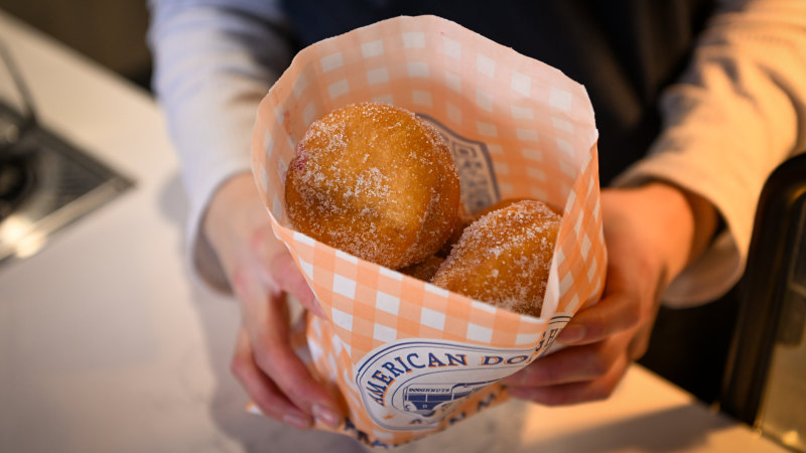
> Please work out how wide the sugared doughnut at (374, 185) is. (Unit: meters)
0.078 meters
